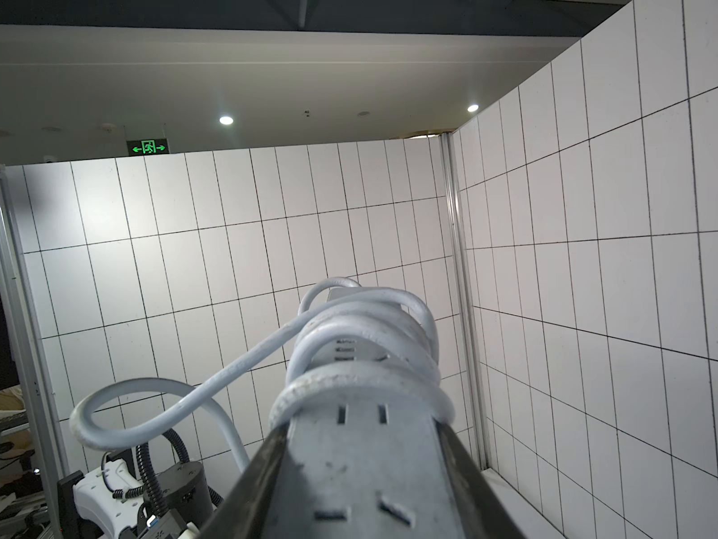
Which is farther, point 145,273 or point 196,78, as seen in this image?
point 196,78

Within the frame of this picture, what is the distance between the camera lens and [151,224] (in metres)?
0.674

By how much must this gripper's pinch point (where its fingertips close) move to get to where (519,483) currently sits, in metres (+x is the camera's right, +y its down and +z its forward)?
(0.427, 0.480, 0.700)

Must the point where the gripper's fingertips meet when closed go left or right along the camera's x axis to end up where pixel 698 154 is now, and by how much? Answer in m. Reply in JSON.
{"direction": "right", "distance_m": 0.431}

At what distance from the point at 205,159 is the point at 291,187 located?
198 millimetres

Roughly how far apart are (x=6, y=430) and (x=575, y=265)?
1280mm

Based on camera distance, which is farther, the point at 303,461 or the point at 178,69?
the point at 178,69

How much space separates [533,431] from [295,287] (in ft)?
2.200

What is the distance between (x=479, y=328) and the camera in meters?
0.871

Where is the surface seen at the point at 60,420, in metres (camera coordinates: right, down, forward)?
(-0.621, 0.293, 0.635)

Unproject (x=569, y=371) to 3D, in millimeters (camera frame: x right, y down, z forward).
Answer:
(427, 193, 604)

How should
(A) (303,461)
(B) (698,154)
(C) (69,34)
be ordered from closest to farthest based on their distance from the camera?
(A) (303,461)
(B) (698,154)
(C) (69,34)

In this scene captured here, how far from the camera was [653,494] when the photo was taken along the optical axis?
19.10 inches

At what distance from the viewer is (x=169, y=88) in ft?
6.920

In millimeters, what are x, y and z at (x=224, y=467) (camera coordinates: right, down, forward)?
(-323, 443, 728)

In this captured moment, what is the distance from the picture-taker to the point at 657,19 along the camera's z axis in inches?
15.62

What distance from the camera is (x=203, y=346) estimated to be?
0.712m

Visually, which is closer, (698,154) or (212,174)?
(698,154)

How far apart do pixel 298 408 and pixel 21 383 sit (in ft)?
2.728

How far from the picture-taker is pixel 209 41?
5.773 ft

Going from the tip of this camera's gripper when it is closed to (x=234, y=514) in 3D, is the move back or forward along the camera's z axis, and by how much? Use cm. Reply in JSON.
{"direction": "back", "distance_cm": 2.9}

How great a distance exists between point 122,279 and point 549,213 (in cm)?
90.6

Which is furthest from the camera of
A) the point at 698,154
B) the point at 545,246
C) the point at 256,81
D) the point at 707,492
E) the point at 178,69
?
the point at 256,81

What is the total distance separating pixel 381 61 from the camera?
220.1cm

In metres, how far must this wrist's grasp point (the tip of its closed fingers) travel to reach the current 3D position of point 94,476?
0.578

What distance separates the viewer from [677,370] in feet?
1.414

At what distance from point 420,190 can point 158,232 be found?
66.2cm
